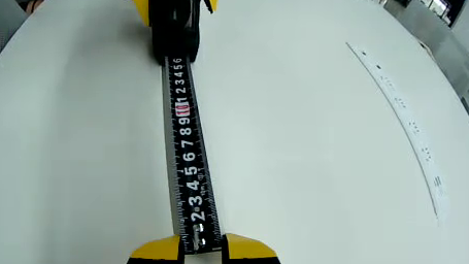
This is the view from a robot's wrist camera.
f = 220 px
How far back from the lens is the tape measure? (in inches)
Answer: 5.1
Could you tell me whether the tape measure would fit into a gap 2 in wide? (Y/N)
Answer: Y.
